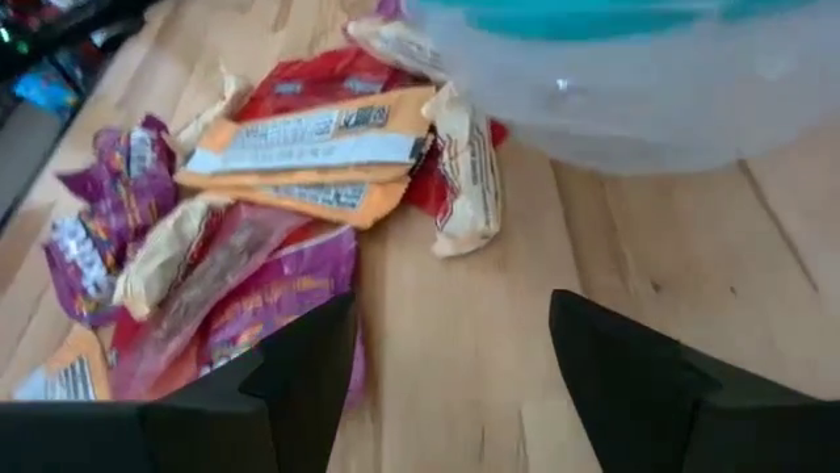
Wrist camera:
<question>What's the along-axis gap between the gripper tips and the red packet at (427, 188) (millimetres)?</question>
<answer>Looks like 75 mm.</answer>
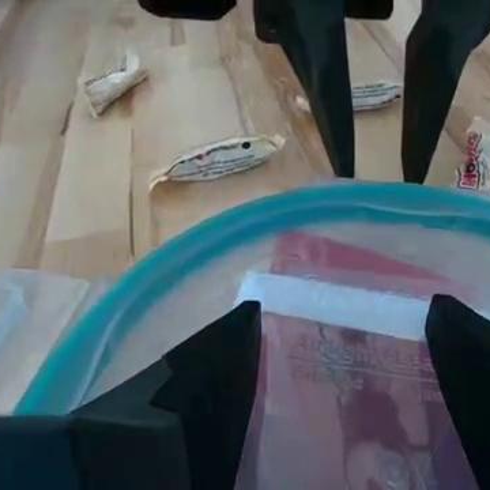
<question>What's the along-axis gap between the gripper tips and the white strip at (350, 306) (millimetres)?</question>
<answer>Looks like 14 mm.</answer>
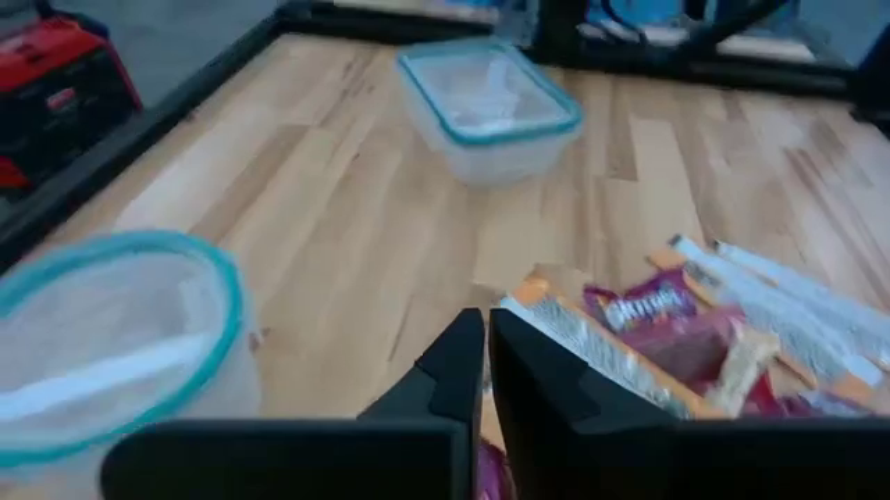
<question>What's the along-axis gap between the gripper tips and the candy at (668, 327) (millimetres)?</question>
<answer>Looks like 168 mm.</answer>
